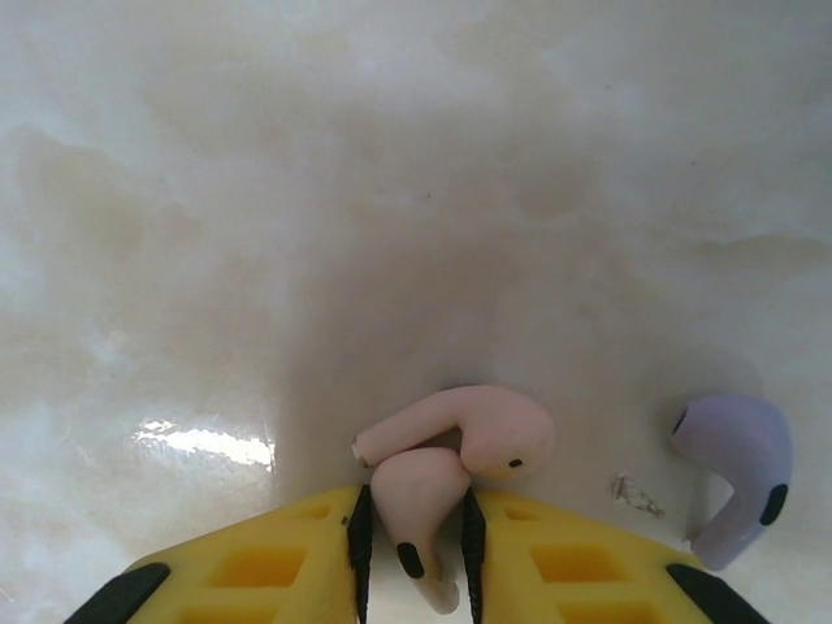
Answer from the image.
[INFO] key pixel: can't see any key
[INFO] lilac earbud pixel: 733,460
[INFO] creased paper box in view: no
